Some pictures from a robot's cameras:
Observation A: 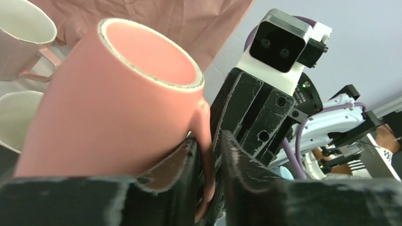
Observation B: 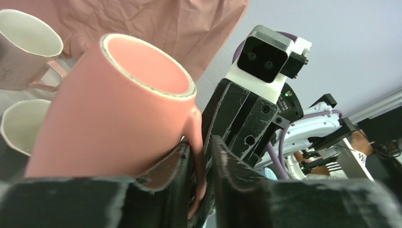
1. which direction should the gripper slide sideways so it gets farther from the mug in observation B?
Right.
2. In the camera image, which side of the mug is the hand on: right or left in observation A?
Right.
